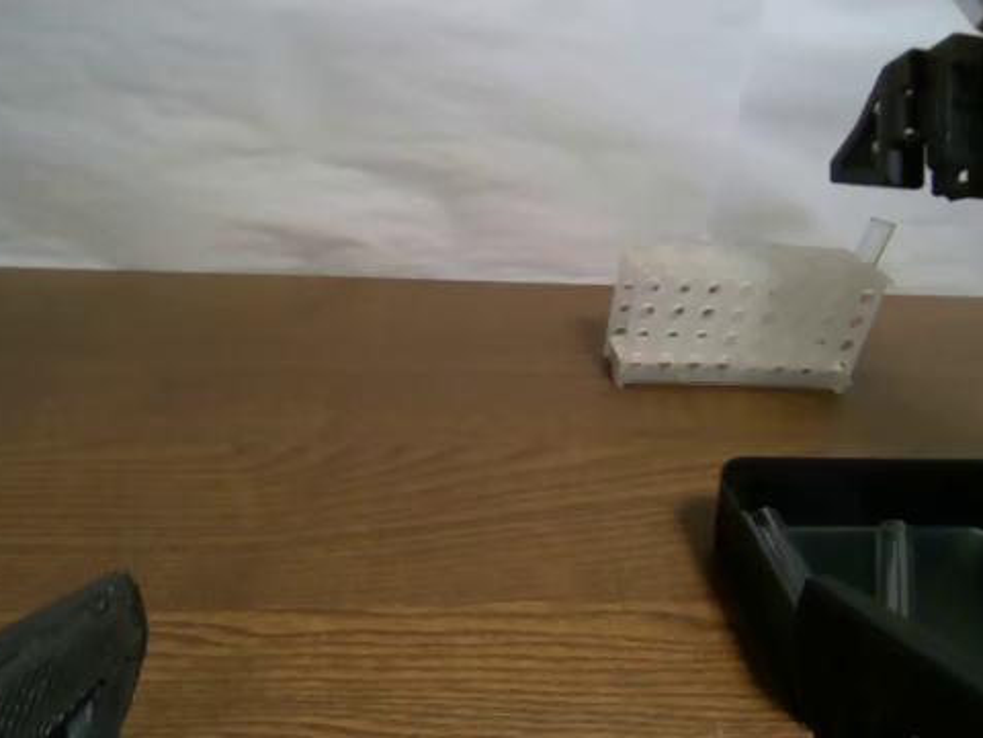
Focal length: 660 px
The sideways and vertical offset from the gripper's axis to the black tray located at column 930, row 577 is 23.7 cm right and 17.2 cm down.
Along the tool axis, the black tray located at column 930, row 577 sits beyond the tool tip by 19.4 cm.
